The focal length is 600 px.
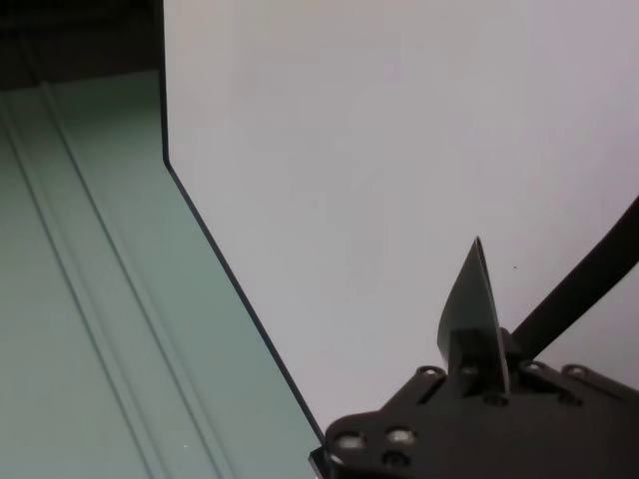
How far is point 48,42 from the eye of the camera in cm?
205.8

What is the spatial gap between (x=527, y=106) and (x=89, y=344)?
48.68 inches

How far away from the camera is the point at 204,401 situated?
49.32 inches

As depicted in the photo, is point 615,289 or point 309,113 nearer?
point 615,289

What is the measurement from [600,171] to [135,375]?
1.192 m

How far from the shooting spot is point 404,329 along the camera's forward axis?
38.0 cm

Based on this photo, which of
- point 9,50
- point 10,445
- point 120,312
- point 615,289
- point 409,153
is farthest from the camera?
point 9,50

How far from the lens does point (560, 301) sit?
26.5 cm

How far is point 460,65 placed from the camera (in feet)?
0.902

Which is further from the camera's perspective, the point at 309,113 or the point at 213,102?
the point at 213,102

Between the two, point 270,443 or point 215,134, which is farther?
point 270,443

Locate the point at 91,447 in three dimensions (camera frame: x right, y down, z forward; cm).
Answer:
(-45.0, 37.9, 115.6)

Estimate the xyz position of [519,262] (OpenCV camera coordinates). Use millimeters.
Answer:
(88, 7, 279)

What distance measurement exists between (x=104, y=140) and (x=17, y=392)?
811 mm

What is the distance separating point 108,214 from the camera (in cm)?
156.2

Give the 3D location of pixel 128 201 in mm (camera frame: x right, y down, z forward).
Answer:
(-529, -124, 1605)

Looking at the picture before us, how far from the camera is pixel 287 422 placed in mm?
1250

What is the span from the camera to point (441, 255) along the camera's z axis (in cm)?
32.6

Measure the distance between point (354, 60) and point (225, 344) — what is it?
108.6 cm

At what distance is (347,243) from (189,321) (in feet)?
3.398

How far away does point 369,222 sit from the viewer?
1.244 ft

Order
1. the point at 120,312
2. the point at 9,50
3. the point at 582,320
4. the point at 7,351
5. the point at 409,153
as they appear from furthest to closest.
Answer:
1. the point at 9,50
2. the point at 120,312
3. the point at 7,351
4. the point at 409,153
5. the point at 582,320

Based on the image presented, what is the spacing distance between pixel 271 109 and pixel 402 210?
16.1cm
